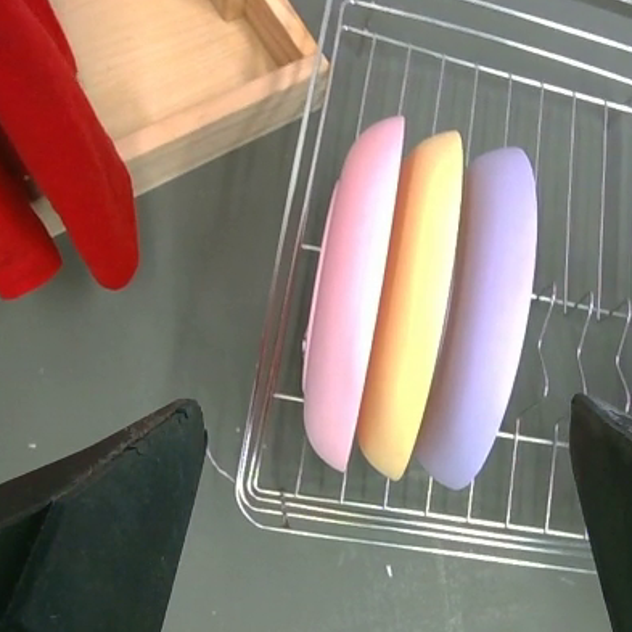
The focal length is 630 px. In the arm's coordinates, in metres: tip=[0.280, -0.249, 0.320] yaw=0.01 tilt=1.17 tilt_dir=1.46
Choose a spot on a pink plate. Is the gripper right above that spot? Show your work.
Pink plate: at (356, 242)
Where the gripper would land: (272, 477)
Offset right in the picture ≈ 0.014 m
Offset up in the picture ≈ 0.088 m
Picture right, in the arm's axes = (cos(yaw), sin(yaw)) = (cos(0.01), sin(0.01)) = (1.000, 0.010)
Picture up, in the arm's axes = (-sin(yaw), cos(yaw)) = (-0.010, 1.000)
Move = offset right × picture right + offset up × picture up = 0.014 × (1.000, 0.010) + 0.088 × (-0.010, 1.000) = (0.013, 0.088) m
New position = tip + move = (0.280, -0.249) + (0.013, 0.088) = (0.293, -0.161) m
Distance to move = √(0.013² + 0.088²) = 0.089 m
Lined up (within 0.02 m)? 0.089 ≥ 0.02, so no
